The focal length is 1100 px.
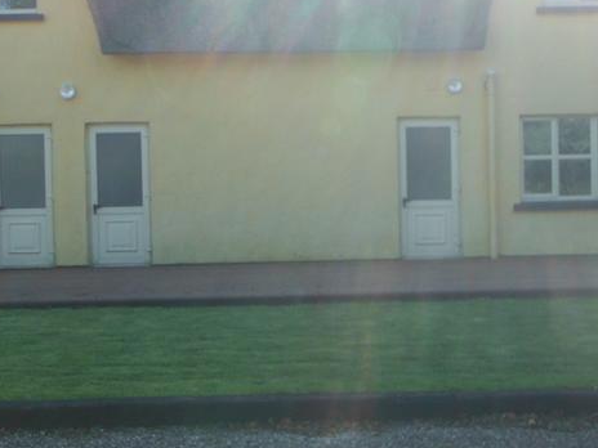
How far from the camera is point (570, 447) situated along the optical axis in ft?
20.1

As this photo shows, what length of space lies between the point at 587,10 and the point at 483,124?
8.22ft

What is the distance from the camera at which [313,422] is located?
6927 millimetres

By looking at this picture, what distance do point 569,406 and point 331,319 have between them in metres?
4.07

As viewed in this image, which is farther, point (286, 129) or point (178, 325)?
point (286, 129)

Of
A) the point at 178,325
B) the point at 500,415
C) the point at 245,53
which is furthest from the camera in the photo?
the point at 245,53

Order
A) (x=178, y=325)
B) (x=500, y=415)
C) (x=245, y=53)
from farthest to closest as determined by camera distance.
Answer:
(x=245, y=53)
(x=178, y=325)
(x=500, y=415)

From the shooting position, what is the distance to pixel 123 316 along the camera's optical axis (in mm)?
11379

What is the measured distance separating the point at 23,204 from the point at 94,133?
5.35 ft

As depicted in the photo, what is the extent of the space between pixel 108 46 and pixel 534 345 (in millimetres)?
10409

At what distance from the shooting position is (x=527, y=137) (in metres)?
18.1

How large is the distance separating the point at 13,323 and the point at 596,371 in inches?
235

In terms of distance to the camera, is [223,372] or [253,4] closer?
[223,372]

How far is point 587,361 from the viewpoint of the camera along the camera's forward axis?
799 centimetres

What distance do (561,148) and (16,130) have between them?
890 cm

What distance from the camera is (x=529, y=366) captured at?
25.8 ft

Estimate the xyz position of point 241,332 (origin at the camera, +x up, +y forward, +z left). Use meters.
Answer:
(-0.99, 9.94, 0.52)

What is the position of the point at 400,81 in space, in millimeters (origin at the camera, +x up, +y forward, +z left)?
(2299, 17776, -1638)

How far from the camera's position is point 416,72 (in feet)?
58.2

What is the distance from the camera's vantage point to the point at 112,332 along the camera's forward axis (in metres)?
10.2

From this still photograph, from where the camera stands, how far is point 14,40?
17796mm

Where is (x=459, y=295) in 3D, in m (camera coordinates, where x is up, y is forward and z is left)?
(-0.79, 12.13, -1.78)

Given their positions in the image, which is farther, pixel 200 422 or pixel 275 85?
pixel 275 85
